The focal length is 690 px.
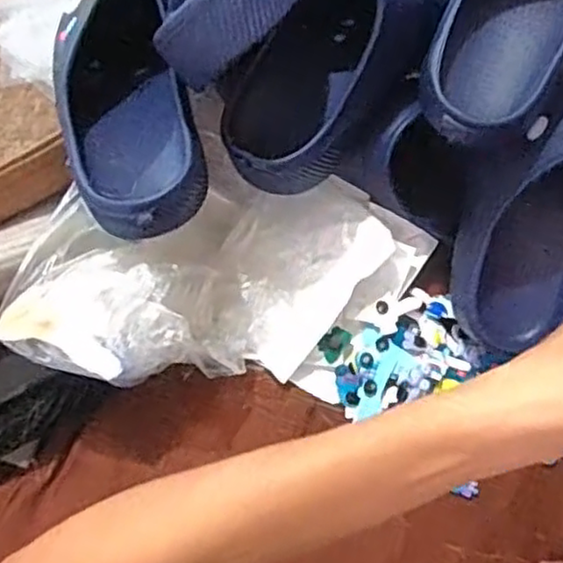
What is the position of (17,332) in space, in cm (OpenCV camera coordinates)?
(-17.5, 3.3, 48.7)

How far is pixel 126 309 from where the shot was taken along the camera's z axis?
480 mm

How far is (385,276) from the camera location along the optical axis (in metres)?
0.57

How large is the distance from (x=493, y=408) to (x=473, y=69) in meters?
0.26

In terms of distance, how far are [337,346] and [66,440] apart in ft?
0.72

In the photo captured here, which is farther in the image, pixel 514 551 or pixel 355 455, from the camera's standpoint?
pixel 514 551

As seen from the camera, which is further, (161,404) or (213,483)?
(161,404)

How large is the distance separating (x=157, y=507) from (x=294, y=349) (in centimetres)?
25.4

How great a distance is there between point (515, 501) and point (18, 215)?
1.426ft

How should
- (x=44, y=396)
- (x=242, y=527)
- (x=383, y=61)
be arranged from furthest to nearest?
(x=44, y=396)
(x=383, y=61)
(x=242, y=527)

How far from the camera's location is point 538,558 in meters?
0.49

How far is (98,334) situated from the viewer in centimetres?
48.3

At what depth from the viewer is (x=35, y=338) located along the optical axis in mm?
489

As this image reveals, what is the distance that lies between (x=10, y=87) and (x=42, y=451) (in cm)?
35.3

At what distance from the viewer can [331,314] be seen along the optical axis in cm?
55.2

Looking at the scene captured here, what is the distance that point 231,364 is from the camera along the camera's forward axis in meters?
0.52

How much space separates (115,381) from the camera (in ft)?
1.58

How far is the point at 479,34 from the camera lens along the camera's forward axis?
451 mm

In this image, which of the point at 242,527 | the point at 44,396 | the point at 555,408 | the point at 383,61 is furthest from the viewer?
the point at 44,396

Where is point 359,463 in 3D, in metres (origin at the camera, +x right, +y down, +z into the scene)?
(0.032, 0.073, 0.281)

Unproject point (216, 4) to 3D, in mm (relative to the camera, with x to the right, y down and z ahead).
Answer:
(-37, -161, 398)

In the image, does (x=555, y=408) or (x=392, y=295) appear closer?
(x=555, y=408)

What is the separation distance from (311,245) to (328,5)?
0.19m
